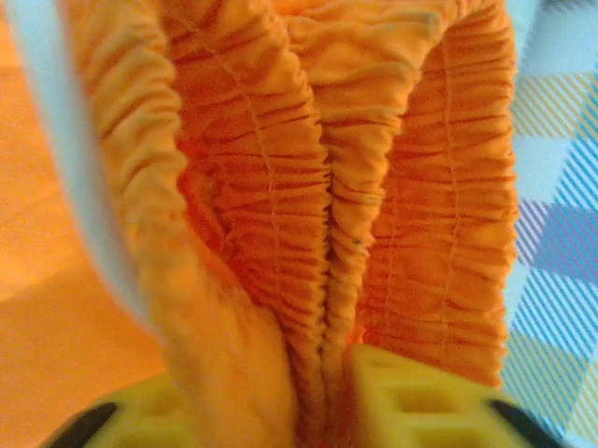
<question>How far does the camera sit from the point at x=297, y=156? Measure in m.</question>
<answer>approximately 0.07 m</answer>
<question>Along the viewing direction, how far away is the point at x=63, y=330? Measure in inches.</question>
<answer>approximately 8 in</answer>
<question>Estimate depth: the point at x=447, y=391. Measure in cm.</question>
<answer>approximately 7 cm</answer>
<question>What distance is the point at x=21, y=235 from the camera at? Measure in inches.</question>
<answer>approximately 7 in</answer>
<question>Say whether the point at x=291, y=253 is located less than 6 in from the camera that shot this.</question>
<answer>yes</answer>
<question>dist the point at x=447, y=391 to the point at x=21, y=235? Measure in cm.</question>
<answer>approximately 19 cm</answer>
